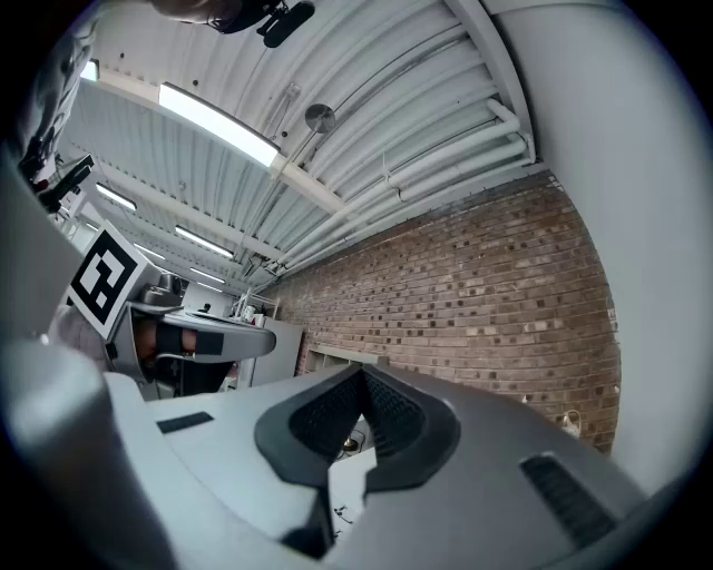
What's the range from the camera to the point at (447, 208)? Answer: about 4.0 feet
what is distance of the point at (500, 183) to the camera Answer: about 3.1 feet
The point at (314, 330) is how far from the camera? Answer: about 6.2 feet
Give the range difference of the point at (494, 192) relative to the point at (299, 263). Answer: about -5.0 feet
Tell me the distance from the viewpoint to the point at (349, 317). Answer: about 5.1 feet
